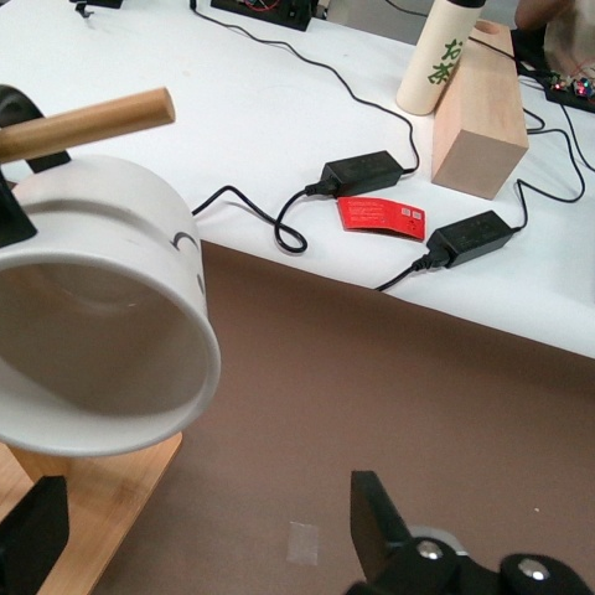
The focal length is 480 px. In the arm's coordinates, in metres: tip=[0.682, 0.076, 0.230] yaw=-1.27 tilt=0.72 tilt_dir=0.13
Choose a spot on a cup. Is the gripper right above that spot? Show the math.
Cup: pixel (77, 335)
Going straight down, the gripper lands at: (187, 571)
Offset right in the image ~ -0.059 m
Offset up in the image ~ 0.069 m
Image right, in the arm's axes = (cos(yaw), sin(yaw)) = (cos(-1.27), sin(-1.27)) = (0.296, -0.955)
Image up, in the arm's axes = (-sin(yaw), cos(yaw)) = (0.955, 0.296)
Move = offset right * image right + offset up * image up = -0.059 * (0.296, -0.955) + 0.069 * (0.955, 0.296) = (0.048, 0.077) m
New position = tip + move = (0.682, 0.076) + (0.048, 0.077) = (0.730, 0.153) m
Length of the move = sqrt(0.048**2 + 0.077**2) = 0.091 m
Lined up (within 0.02 m)? 0.091 >= 0.02, so no
